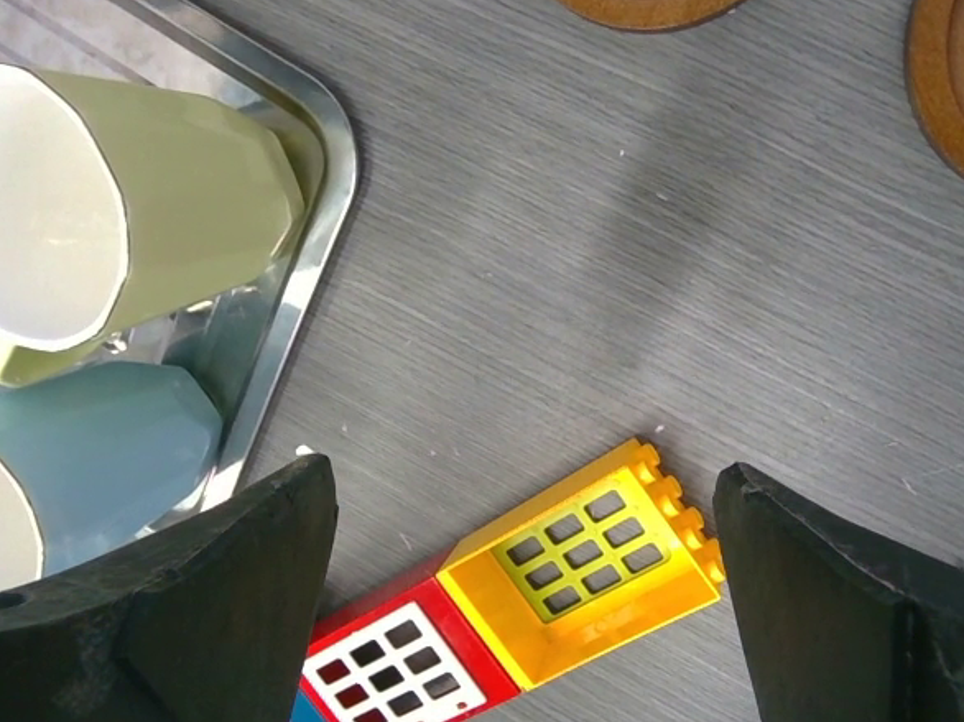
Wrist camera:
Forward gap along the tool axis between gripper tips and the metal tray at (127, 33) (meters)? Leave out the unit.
0.228
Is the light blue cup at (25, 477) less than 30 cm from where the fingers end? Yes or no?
Yes
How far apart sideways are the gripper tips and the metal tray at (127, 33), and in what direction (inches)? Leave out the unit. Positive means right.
-6.7
